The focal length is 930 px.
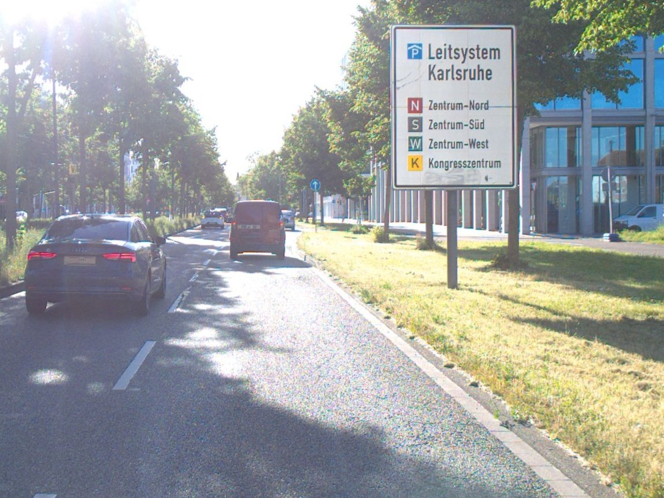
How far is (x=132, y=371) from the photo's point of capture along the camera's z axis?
30.0 feet

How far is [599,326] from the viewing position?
12.9m

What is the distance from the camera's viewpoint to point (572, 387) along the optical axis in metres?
8.01

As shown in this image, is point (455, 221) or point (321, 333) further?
point (455, 221)

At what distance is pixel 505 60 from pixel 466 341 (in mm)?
8569

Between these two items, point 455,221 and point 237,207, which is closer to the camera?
point 237,207

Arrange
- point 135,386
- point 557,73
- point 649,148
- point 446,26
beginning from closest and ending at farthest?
1. point 135,386
2. point 557,73
3. point 446,26
4. point 649,148

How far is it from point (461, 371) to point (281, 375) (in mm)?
1754

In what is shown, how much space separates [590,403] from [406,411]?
1422 millimetres

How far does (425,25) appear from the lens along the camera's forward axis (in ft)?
72.2

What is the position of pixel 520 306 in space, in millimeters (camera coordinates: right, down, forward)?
(2978, 868, 15059)

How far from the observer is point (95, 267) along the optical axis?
39.1 feet

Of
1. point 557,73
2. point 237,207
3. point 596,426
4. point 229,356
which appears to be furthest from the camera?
point 237,207

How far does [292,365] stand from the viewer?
9656 mm

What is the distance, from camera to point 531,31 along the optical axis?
18539 mm

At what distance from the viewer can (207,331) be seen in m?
12.3

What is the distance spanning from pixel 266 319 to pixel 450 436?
7.04 metres

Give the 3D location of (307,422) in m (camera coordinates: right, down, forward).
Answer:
(-0.19, 1.25, 7.11)

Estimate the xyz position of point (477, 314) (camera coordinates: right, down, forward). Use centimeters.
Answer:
(209, 90, 1364)

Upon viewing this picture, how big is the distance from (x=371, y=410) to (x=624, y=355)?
12.4ft

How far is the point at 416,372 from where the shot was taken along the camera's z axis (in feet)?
30.9

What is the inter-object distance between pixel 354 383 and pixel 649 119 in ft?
182

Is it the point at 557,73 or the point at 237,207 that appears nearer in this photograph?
the point at 557,73
